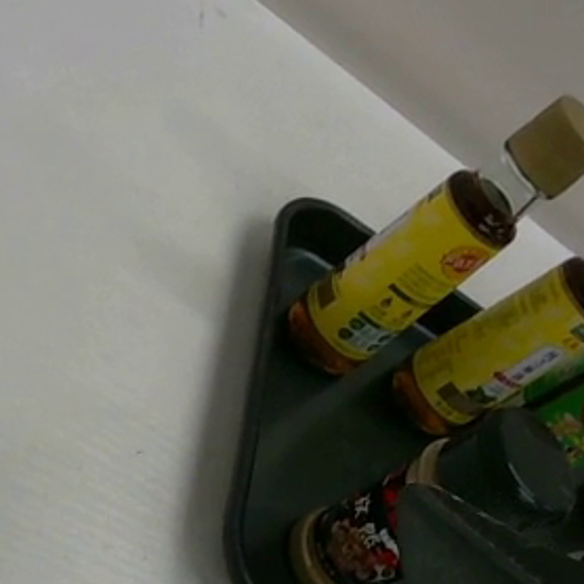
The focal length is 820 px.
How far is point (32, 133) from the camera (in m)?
0.361
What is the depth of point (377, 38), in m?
0.578
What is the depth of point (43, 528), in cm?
27.5
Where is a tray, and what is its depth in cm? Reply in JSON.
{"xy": [324, 438], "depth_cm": 37.4}
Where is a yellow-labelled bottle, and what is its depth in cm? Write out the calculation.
Pixel: (351, 311)
Edges: (420, 201), (475, 270)
Apparent span = √((475 − 420)² + (270 − 201)²) = 88 px
Real span ≈ 3.6 cm
Distance = focal length × real span ÷ apparent span = 820 × 3.6 ÷ 88 = 33.5 cm
